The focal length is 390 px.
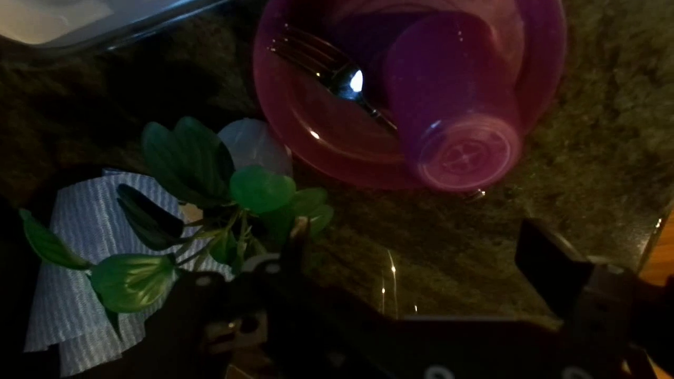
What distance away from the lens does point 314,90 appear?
0.26 meters

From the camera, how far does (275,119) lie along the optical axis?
26.2 cm

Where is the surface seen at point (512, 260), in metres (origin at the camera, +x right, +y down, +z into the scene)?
(0.181, 0.073, 0.406)

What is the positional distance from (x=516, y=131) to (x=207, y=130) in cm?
15.9

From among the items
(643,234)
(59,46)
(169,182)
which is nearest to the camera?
(169,182)

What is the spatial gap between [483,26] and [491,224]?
0.657 ft

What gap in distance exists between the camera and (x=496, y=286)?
1.459ft

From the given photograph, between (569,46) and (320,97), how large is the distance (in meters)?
0.16

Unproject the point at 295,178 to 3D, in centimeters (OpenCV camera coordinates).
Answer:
(-3.9, -1.1, 33.4)

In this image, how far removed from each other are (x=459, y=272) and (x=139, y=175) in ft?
1.11

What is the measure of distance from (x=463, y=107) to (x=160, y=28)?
194mm

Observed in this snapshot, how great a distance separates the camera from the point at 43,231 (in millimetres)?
173

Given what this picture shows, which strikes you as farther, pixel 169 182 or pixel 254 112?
pixel 254 112

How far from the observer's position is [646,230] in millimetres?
356

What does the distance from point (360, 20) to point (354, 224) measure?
0.20 m

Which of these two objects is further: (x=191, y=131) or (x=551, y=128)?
(x=551, y=128)

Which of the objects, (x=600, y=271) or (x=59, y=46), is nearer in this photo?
(x=600, y=271)

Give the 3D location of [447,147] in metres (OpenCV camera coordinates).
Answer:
(0.052, -0.021, 0.187)

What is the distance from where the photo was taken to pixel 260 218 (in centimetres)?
24.5

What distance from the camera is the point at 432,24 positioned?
21.8cm

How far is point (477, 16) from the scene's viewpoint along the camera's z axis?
8.73 inches

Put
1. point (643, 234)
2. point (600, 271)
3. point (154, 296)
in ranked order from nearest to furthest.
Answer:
1. point (600, 271)
2. point (154, 296)
3. point (643, 234)

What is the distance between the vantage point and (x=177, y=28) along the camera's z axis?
0.24 meters
